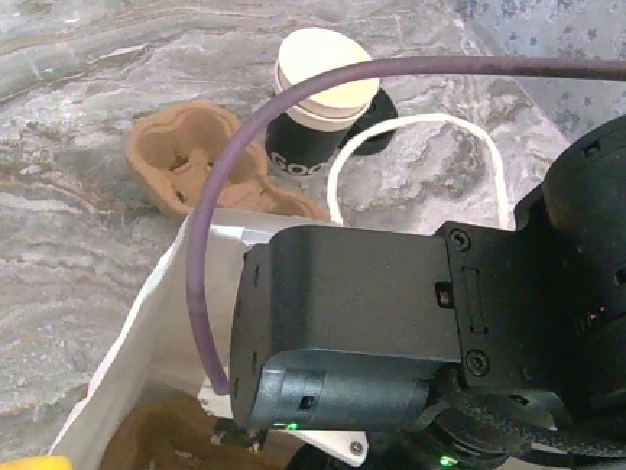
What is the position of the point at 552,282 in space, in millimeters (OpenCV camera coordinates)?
(69, 14, 159)

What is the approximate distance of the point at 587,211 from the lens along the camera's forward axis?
0.141 meters

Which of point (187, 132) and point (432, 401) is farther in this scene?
point (187, 132)

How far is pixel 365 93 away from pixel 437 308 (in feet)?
1.172

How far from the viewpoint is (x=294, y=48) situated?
488mm

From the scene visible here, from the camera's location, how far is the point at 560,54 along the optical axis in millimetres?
777

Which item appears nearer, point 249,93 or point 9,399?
point 9,399

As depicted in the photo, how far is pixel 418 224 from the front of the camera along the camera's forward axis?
59.7cm

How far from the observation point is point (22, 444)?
15.82 inches

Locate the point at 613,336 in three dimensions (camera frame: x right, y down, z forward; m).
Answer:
(0.070, 0.024, 0.127)

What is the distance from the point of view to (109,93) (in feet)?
1.875

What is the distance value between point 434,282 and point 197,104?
1.330ft

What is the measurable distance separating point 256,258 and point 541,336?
0.083 metres

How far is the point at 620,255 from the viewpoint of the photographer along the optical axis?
0.130 m

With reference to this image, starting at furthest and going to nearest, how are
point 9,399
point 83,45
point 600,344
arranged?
point 83,45
point 9,399
point 600,344

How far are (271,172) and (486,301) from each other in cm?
43.6

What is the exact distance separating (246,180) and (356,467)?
315 mm

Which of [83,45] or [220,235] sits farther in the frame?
[83,45]

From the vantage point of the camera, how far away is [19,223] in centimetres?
48.2

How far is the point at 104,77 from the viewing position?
1.899ft

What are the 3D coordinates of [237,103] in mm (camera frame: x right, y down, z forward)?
(-78, -136, 609)

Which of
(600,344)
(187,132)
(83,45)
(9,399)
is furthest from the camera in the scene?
(83,45)

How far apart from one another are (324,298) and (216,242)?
0.344 feet
